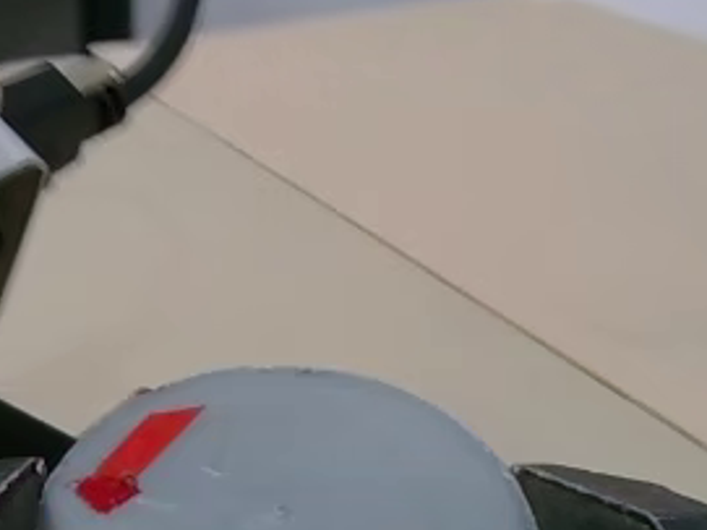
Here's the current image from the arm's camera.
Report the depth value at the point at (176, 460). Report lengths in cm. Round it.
10 centimetres.
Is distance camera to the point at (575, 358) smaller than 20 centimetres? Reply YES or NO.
NO.
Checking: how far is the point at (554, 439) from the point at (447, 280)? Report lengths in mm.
109 millimetres.
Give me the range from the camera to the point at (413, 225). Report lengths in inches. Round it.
19 inches.
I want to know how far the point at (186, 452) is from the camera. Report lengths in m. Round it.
0.10 metres.
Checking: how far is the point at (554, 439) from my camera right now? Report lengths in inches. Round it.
13 inches.
